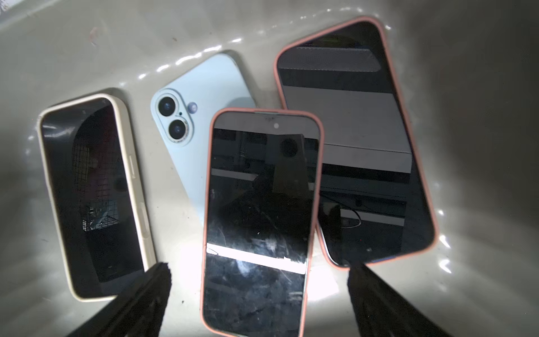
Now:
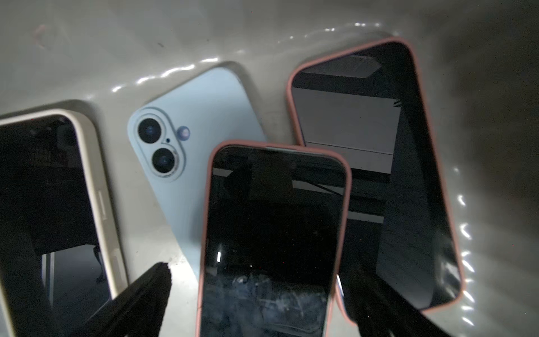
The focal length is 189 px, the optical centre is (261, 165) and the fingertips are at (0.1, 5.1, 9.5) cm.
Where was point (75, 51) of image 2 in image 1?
[115, 48]
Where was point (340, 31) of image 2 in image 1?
[318, 16]
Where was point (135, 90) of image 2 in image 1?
[156, 77]
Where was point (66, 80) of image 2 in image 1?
[106, 70]
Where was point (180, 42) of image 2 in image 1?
[188, 35]
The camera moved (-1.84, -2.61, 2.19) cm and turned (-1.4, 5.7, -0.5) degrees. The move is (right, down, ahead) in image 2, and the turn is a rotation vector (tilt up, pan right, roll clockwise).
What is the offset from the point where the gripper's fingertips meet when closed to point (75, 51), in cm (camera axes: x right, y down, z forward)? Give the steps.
Match in image 1: (115, 48)
Lens distortion: small, but non-square pixels can throw off triangulation
Depth by eye ≈ 8.9 cm
Right of the camera ≈ -8.8 cm
Down from the camera ≈ -5.0 cm
From the fingertips = (right, down, depth) - fingertips = (-8.8, -5.0, 8.9) - (0.1, 5.1, 9.5) = (-8.9, -10.1, -0.6) cm
Would closing now pinch that exact spot? no
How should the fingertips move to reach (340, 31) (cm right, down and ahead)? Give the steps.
Match in image 1: (318, 16)
Lens distortion: small
Corrected for the turn = (318, 16) rotated by (1.4, -5.7, 0.5) degrees = (300, 13)
Disparity in x = 300 - 340 = -40 px
Pixels from centre = 300 - 261 = 39 px
Depth = (focal length * move right - pixels from centre * move ahead) / disparity = (189 * (-1.84) - 39 * 2.19) / (-40) = (-347.76 - 85.41) / (-40) = -433.17 / (-40) = 10.8 cm
Right of the camera ≈ 4.6 cm
Down from the camera ≈ -7.2 cm
From the fingertips = (right, down, depth) - fingertips = (4.6, -7.2, 10.8) - (0.1, 5.1, 9.5) = (4.5, -12.3, 1.3) cm
Would closing now pinch that exact spot? no
